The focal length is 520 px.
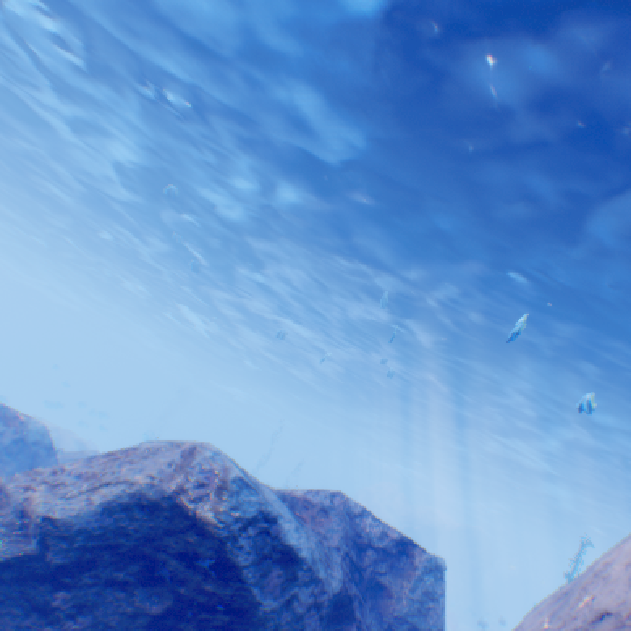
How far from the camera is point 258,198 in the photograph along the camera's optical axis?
1705 cm

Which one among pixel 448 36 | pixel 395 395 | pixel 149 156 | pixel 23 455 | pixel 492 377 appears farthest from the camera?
pixel 395 395

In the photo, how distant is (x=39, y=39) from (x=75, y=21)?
2.30m

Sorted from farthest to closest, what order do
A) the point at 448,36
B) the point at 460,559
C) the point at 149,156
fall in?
the point at 460,559 → the point at 149,156 → the point at 448,36

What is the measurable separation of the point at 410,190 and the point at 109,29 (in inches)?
319

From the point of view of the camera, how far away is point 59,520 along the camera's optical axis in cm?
615

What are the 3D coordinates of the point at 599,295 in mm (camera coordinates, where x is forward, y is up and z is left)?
(12210, 504, -7159)

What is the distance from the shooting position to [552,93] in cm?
826

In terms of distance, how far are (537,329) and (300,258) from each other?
29.3 feet

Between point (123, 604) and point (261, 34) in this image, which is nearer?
point (123, 604)

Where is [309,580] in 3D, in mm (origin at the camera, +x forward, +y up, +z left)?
(6154, -3175, 33)

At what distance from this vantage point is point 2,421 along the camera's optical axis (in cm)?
1217

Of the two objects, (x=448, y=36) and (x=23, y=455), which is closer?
(x=448, y=36)

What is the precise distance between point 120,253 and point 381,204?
22625 mm

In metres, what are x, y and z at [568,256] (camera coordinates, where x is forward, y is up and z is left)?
(11.56, 1.38, -5.99)

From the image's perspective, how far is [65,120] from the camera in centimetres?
1927

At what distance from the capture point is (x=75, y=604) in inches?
241

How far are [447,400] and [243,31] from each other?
20446mm

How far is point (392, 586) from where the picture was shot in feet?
25.3

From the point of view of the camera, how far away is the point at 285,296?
80.2 ft

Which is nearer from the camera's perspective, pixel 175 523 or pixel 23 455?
pixel 175 523

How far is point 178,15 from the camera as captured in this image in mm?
11514

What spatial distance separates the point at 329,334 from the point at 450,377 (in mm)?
6588
